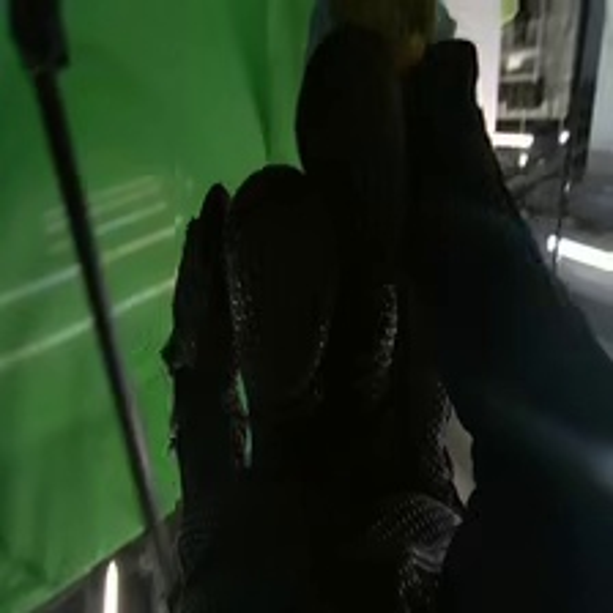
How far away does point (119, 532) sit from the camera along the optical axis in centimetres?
122.3

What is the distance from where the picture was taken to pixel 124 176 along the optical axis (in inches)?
39.88

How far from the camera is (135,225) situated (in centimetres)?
105.3

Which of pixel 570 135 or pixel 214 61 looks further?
pixel 570 135

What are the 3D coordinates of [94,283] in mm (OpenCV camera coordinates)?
(-212, -12, 302)

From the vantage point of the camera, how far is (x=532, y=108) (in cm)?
407.5

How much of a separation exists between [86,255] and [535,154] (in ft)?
16.61

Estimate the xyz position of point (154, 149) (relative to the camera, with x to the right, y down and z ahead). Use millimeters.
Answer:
(-526, -296, 1044)

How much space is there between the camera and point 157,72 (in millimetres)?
1014

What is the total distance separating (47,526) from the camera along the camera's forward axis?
1089 millimetres

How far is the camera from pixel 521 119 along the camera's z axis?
4175 mm

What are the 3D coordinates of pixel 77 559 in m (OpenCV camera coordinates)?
(-0.875, 0.543, 1.158)

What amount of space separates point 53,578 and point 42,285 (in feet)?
2.02

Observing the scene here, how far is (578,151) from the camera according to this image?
3.69 m

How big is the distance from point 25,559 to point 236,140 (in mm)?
1110

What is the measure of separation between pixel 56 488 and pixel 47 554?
14.4cm

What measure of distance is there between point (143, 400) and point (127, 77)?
2.114 feet

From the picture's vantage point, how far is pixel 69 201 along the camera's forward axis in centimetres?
28.3

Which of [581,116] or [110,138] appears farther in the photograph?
[581,116]

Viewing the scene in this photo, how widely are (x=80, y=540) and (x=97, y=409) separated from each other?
0.984 ft

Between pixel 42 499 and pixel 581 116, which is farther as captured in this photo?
pixel 581 116
